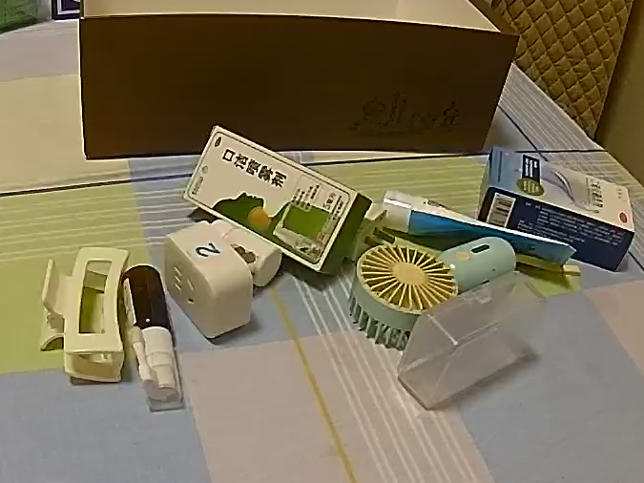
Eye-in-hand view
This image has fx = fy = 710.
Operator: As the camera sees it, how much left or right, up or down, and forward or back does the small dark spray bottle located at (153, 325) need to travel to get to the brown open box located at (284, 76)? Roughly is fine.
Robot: 8 centimetres to the right, 18 centimetres up, 11 centimetres forward.
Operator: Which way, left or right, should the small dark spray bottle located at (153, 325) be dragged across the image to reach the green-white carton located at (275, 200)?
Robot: Right.
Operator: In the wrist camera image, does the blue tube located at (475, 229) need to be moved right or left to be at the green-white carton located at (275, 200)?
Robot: Left.
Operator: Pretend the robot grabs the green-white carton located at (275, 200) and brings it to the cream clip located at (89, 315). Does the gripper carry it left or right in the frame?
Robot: Left.
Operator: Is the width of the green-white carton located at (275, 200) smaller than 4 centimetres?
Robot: No.
